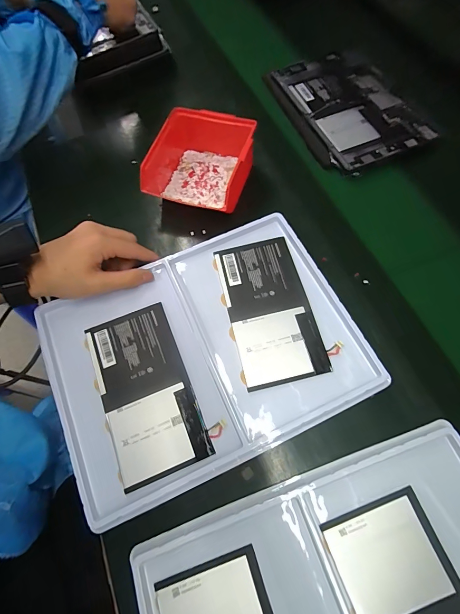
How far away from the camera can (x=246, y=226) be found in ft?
1.34

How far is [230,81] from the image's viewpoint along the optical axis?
0.57m

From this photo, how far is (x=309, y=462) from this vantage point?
12.56 inches

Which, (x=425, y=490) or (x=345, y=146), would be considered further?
(x=345, y=146)

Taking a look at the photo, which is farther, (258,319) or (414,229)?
(414,229)

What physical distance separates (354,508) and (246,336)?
0.19 m

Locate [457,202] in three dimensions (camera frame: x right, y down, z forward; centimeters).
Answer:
(34.2, -15.7, 48.4)

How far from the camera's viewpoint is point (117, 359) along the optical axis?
353 millimetres

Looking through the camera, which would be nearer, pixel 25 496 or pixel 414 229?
pixel 25 496

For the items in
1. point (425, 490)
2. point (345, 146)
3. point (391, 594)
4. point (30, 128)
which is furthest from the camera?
point (345, 146)

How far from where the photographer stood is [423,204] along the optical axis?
0.50 m

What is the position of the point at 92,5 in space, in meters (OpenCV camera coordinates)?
(-0.186, -0.405, 0.434)

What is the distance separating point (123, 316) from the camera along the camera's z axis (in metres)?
0.37

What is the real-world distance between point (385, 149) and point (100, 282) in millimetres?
439

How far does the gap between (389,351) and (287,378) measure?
0.400 ft

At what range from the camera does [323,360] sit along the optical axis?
1.134 ft

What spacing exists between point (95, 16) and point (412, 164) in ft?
1.62

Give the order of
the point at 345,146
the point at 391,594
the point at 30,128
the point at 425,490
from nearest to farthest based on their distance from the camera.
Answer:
the point at 391,594
the point at 425,490
the point at 30,128
the point at 345,146

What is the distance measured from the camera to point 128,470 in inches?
12.33

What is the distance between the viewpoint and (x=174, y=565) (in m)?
0.29

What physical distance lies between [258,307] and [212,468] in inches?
6.80

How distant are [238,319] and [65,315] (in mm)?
202

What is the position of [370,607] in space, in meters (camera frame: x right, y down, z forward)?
(0.116, 0.248, 0.266)
